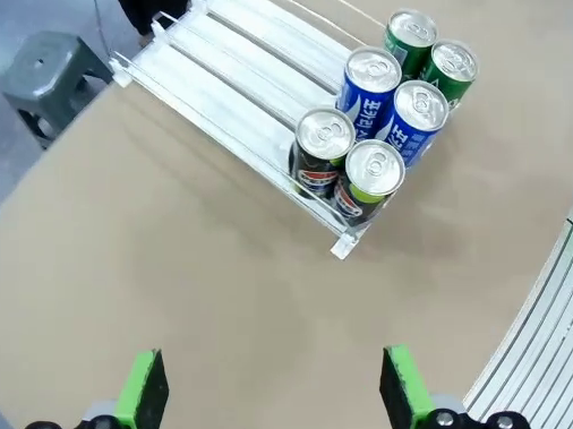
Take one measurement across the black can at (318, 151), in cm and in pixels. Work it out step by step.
True size ≈ 4.6 cm
Edges: (295, 141), (343, 163)
Size in pixels = √((343 - 295)² + (163 - 141)²) = 53 px
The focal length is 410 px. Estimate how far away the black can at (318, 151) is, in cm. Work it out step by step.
Distance from the camera = focal length · true size / size in pixels = 410 · 4.6 / 53 = 35.6 cm
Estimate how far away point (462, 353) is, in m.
0.42
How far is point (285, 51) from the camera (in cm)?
50.7
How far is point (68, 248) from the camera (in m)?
0.45
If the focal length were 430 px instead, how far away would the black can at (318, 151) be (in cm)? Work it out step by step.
Distance from the camera = focal length · true size / size in pixels = 430 · 4.6 / 53 = 37.3 cm
